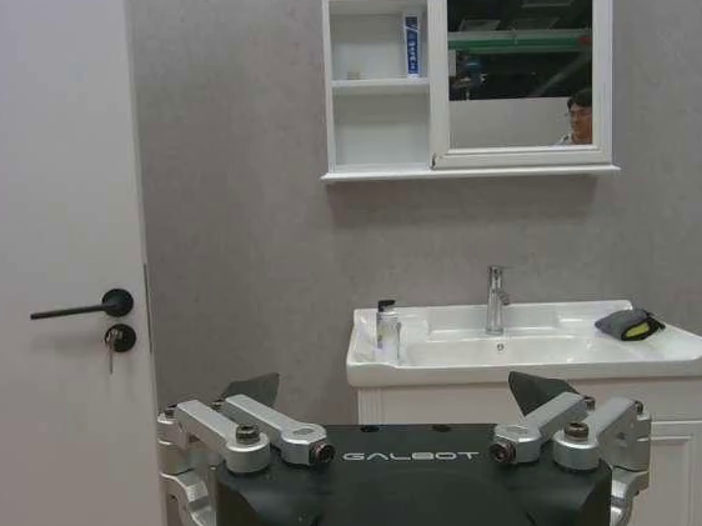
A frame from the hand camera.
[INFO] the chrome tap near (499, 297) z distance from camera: 134.4 centimeters
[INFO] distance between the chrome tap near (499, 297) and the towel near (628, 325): 32.5 centimeters
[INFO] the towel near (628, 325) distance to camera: 123.1 centimeters
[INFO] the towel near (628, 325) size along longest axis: 14.8 centimeters
